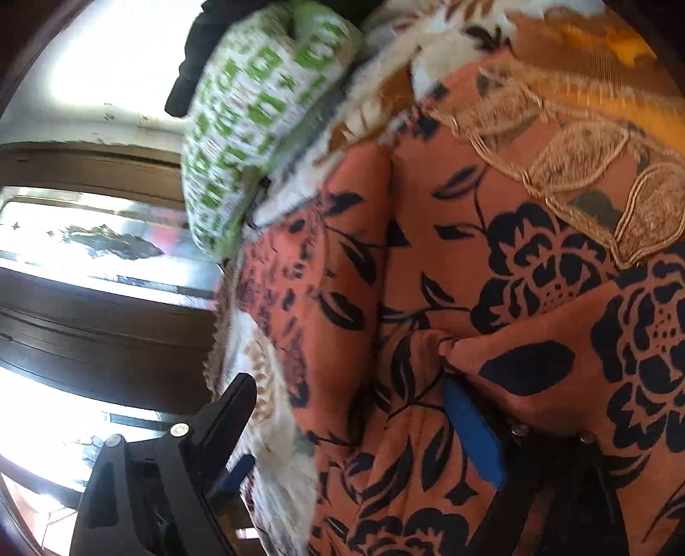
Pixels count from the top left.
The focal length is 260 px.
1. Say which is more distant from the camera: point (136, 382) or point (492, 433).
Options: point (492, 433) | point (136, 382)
point (136, 382)
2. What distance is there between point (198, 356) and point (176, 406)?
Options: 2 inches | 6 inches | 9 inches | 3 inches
9 inches
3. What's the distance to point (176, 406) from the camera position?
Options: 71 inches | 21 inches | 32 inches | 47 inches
32 inches
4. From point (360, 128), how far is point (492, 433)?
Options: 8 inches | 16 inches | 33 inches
8 inches
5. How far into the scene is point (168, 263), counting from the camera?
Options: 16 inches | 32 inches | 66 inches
32 inches
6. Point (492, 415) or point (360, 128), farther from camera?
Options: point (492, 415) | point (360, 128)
point (360, 128)
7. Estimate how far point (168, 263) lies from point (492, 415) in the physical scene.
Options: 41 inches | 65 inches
41 inches
